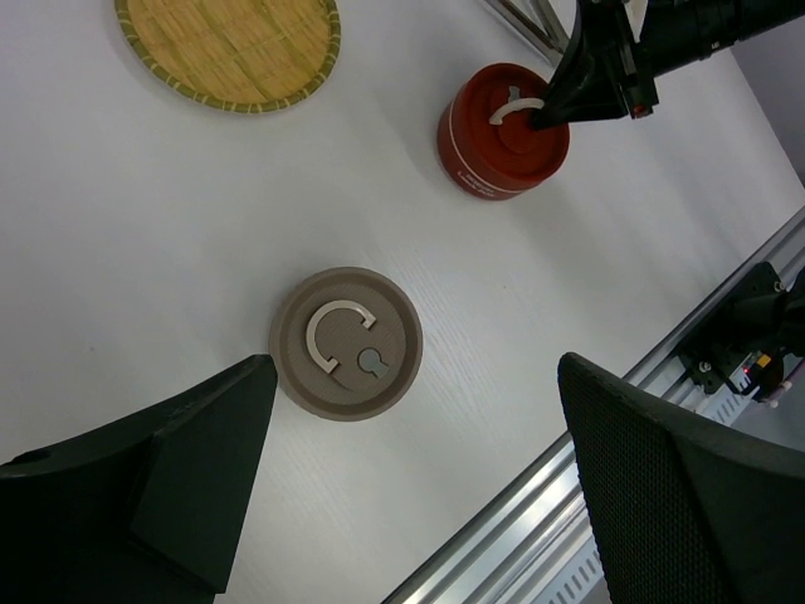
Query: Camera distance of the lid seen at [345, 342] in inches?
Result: 14.3
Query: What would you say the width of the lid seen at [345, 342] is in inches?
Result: 4.5
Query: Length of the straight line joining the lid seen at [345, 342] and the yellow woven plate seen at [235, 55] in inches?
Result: 10.4
